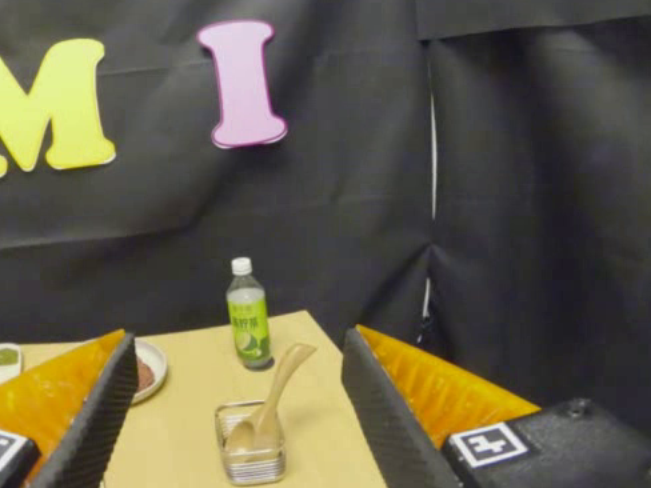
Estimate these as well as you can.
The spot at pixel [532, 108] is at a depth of 30 inches.
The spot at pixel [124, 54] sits 29 inches from the camera.
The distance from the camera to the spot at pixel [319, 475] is 19 inches.
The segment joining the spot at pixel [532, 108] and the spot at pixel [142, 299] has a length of 38 inches.
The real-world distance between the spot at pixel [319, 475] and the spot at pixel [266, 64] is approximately 34 inches.
